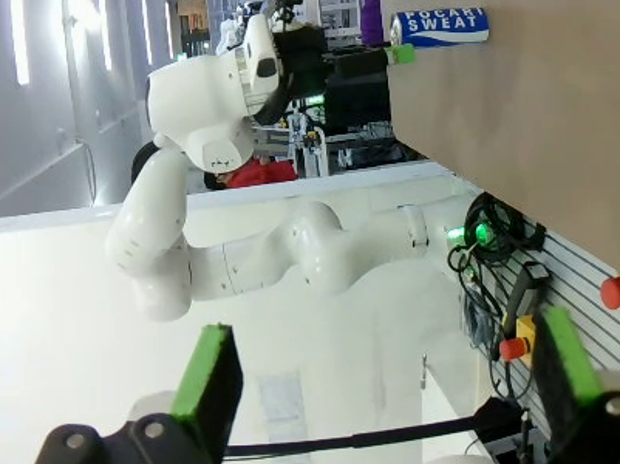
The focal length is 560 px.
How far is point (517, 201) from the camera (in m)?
0.736
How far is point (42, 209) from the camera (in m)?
3.021
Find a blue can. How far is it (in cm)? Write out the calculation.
Position in the image: (444, 27)
Edges: (389, 31), (488, 23)
Size in pixels = √((488 - 389)² + (31 - 23)²) = 99 px
Physical size ≈ 13.8 cm
Depth = focal length × physical size / size in pixels = 560 × 13.8 / 99 = 78.1 cm
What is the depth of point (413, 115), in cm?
113.9
